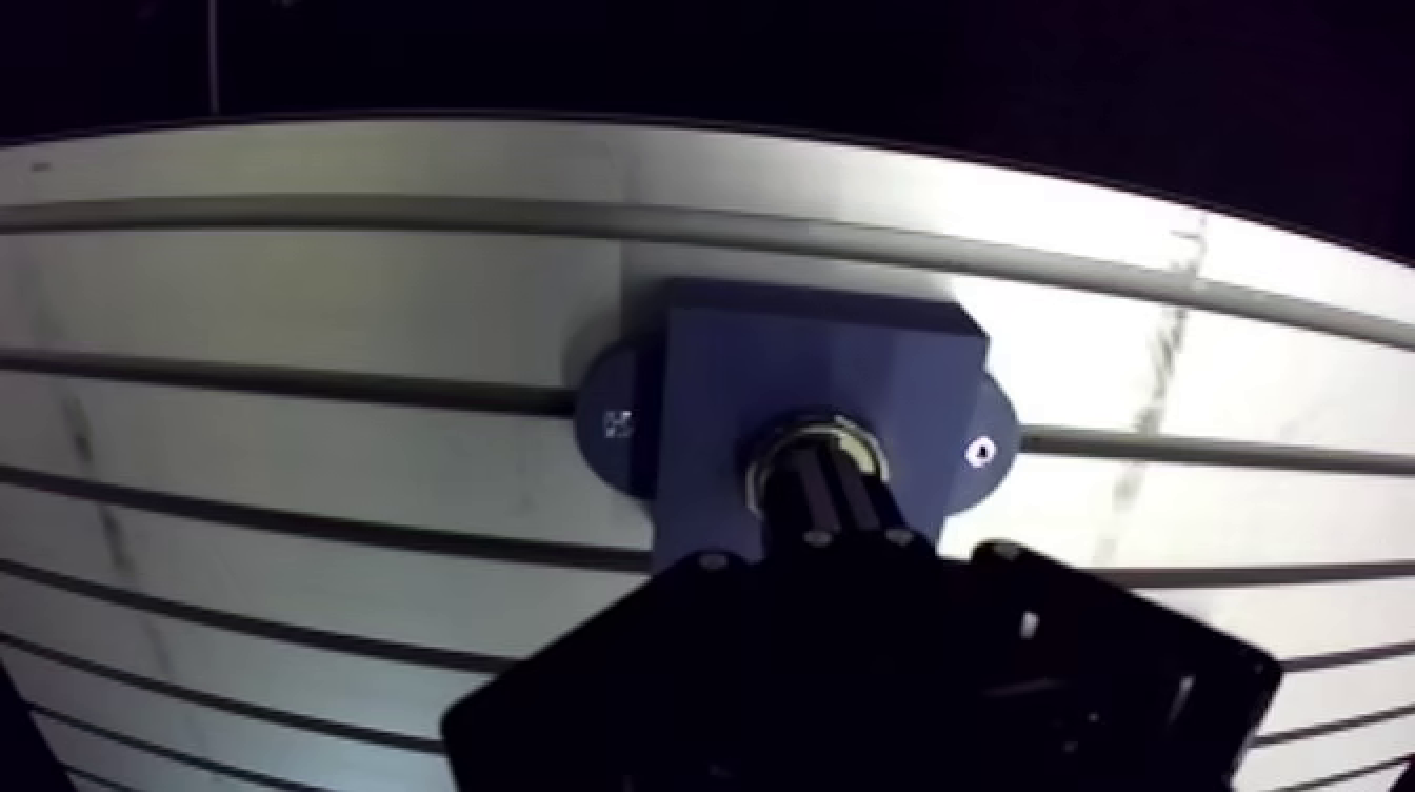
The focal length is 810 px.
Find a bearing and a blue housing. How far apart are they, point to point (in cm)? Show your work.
Bearing: at (853, 439), depth ≈ 18.3 cm
Blue housing: at (811, 359), depth ≈ 18.0 cm
Gap across the image ≈ 2.1 cm
Depth gap = 18.3 − 18.0 = 0.3 cm
Total distance = √(gap across the image² + depth gap²) = √(2.1² + 0.3²) = 2.1 cm
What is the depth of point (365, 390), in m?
0.218
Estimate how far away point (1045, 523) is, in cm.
22.7
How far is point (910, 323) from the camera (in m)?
0.182
